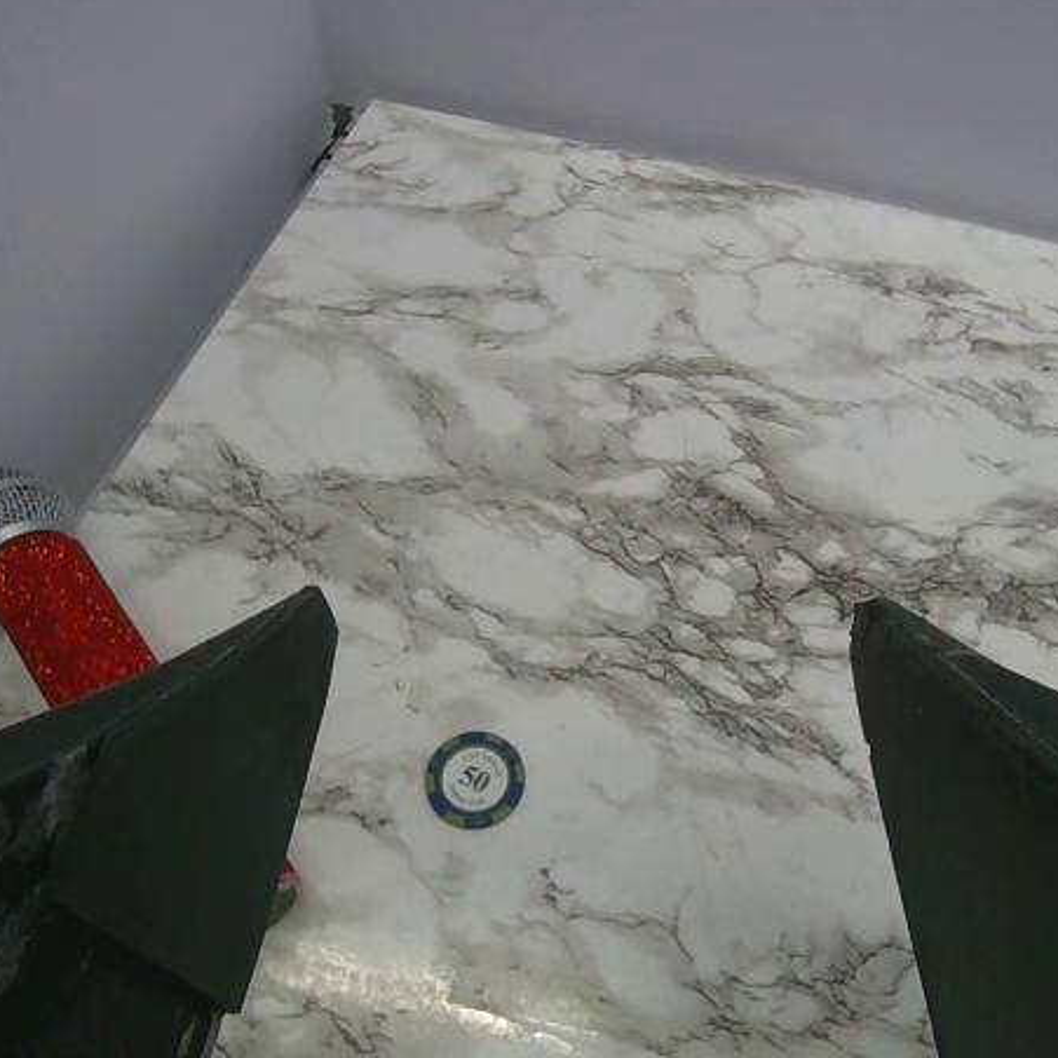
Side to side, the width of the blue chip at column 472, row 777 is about 39 millimeters.
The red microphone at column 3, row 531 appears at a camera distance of 368 millimeters.
